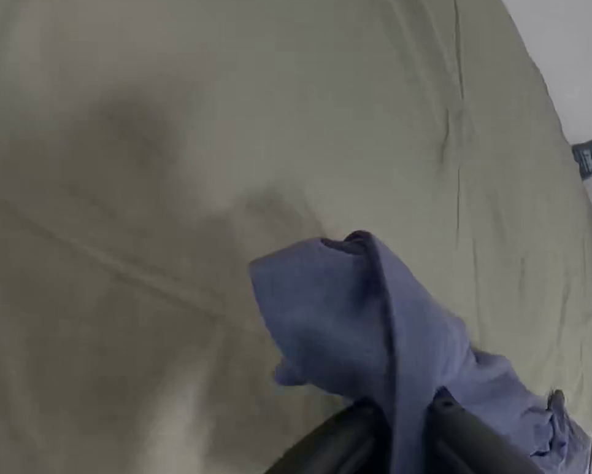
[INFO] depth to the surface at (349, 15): 23.1 centimetres
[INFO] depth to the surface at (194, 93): 15.3 centimetres
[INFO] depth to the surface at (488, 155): 34.8 centimetres
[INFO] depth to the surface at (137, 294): 12.7 centimetres
